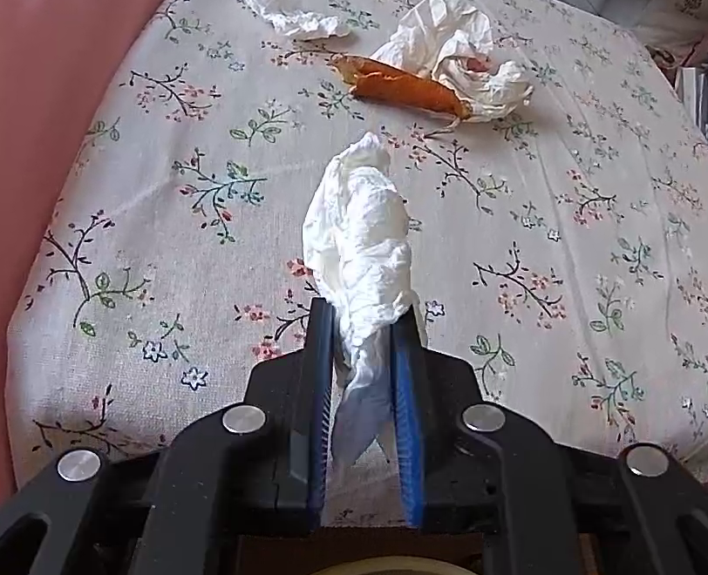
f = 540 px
Query: Of the floral sheet @ x=575, y=224 and the white tissue @ x=362, y=224, which lies nearer to the camera?
Result: The white tissue.
Query: Give me the range from the camera to the spot at x=622, y=158.
Result: 36.6 cm.
Query: The spot at x=704, y=157 is less than 20 cm from camera, true?
Result: Nope.
